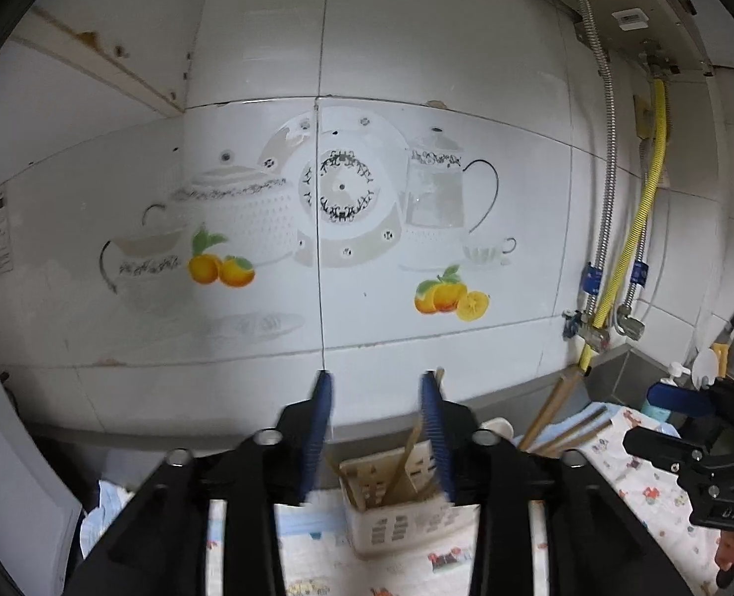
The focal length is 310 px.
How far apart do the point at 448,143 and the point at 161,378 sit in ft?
1.289

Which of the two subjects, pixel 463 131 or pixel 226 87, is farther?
pixel 463 131

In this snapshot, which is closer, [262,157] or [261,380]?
[262,157]

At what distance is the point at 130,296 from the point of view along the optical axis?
0.238 m

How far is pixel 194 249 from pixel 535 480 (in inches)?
11.33

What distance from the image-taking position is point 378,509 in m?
0.216

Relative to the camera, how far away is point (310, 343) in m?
0.306

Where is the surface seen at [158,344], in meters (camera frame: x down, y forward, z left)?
(0.047, 0.261, 0.218)

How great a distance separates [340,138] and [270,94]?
0.254ft

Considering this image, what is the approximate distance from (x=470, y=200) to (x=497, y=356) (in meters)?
0.213

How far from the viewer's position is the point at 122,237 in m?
0.218

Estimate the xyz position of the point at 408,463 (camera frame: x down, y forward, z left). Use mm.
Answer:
(175, 286, -43)

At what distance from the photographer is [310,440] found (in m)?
0.086

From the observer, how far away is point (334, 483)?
1.136 ft

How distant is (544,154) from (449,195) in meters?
0.153

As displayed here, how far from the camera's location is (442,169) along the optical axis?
278 mm

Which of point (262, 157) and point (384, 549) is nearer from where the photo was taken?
point (262, 157)

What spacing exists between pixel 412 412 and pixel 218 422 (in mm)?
247

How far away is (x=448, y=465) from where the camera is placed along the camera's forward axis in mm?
75

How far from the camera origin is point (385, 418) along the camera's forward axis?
0.367 m

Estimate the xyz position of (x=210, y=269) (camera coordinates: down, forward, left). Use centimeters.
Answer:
(-2.7, 25.5, 14.4)
